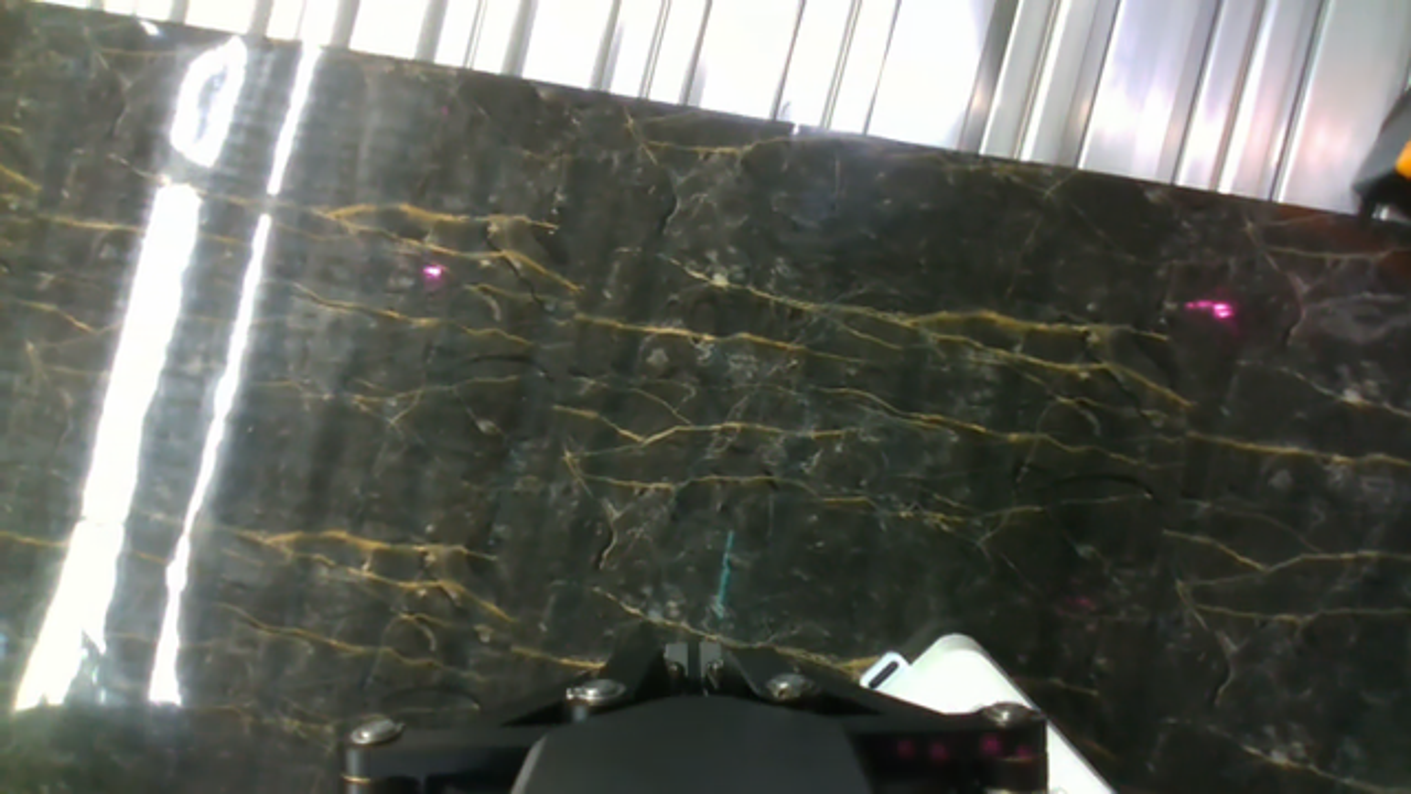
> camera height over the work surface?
around 41.6 centimeters
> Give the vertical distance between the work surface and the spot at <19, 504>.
around 0.0 centimeters
